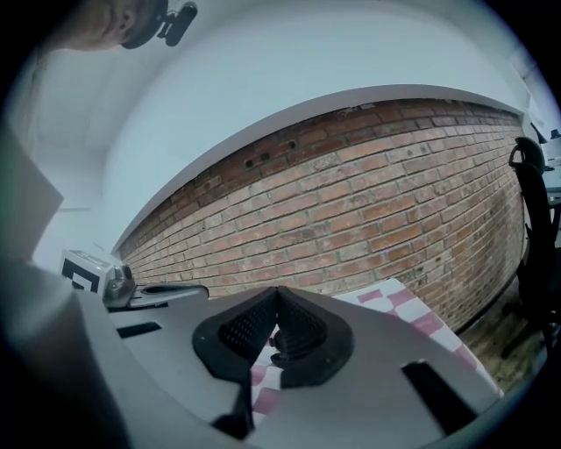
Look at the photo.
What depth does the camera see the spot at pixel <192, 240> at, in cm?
Approx. 64.2 cm
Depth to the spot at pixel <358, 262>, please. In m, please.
Approx. 0.443 m
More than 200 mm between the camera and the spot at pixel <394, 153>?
Yes
